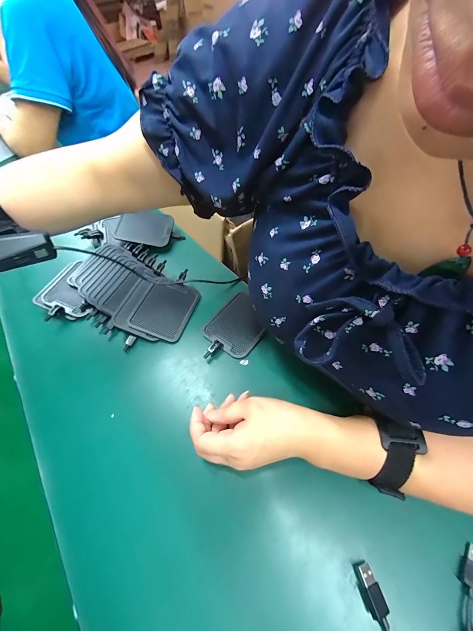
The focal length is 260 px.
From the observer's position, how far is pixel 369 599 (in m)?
0.206

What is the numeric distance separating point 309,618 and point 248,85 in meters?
0.416

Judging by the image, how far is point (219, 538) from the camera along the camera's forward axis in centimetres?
30.1

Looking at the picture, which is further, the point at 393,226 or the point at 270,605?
the point at 270,605

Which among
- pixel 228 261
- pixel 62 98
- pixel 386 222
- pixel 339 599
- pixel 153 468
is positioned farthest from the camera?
pixel 62 98

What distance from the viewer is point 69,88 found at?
0.604 m

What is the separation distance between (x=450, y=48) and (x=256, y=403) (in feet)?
0.798

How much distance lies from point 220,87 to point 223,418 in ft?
0.926

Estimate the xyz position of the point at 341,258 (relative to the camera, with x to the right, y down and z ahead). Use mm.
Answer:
(75, -41, 183)

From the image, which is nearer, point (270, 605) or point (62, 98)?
point (270, 605)

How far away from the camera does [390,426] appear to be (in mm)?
232

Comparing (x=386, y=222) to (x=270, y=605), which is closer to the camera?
(x=386, y=222)

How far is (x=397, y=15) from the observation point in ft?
0.423

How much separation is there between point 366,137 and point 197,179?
13.5 cm

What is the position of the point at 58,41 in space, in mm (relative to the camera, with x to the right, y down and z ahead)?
(-383, -588, 552)

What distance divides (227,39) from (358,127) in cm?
10.8

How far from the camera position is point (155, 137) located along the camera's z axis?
222mm

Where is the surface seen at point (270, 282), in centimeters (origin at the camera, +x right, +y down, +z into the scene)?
(3.0, -2.9, 22.4)

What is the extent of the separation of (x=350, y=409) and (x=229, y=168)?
10.28 inches

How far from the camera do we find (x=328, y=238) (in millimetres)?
185

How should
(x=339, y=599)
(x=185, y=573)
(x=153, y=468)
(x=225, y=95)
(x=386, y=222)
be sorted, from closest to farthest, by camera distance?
(x=386, y=222)
(x=225, y=95)
(x=339, y=599)
(x=185, y=573)
(x=153, y=468)

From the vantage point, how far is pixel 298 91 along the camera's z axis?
0.534ft

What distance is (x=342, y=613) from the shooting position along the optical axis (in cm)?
21.0
